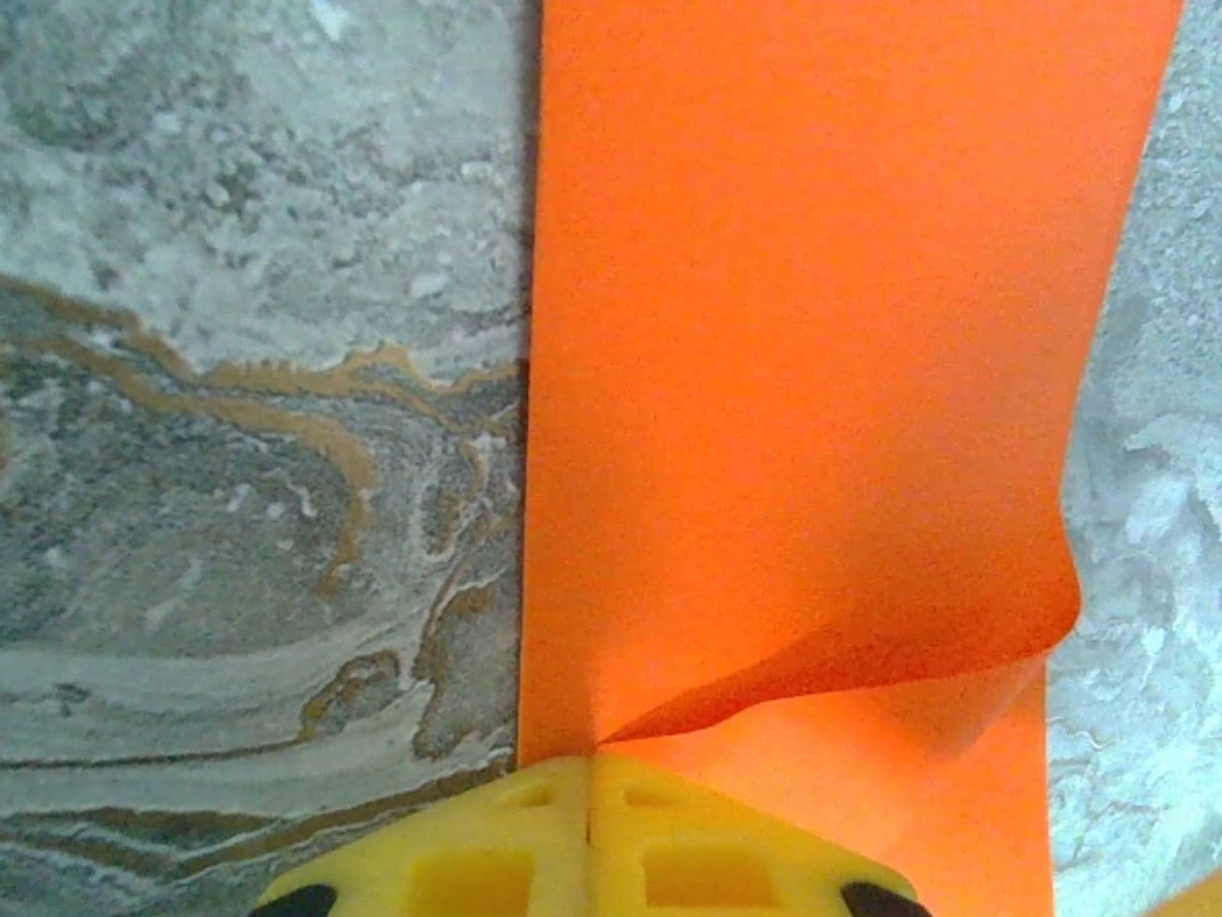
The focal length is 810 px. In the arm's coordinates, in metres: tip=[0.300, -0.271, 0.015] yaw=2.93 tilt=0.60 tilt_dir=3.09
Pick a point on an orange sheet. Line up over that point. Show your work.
Orange sheet: at (830, 222)
Where the gripper would land: (577, 795)
Gap right in the picture ≈ 0.030 m
Gap up in the picture ≈ 0.063 m
Picture right, in the arm's axes = (cos(yaw), sin(yaw)) = (cos(2.93), sin(2.93)) = (-0.978, 0.210)
Picture up, in the arm's axes = (-sin(yaw), cos(yaw)) = (-0.210, -0.978)
Move = gap right · picture right + gap up · picture up = 0.030 · (-0.978, 0.210) + 0.063 · (-0.210, -0.978) = (-0.043, -0.055) m
New position = tip + move = (0.300, -0.271) + (-0.043, -0.055) = (0.257, -0.326) m
Distance to move = √((-0.043)² + (-0.055)²) = 0.070 m
Lined up to begin with (within 0.02 m)? 0.070 ≥ 0.02, so no
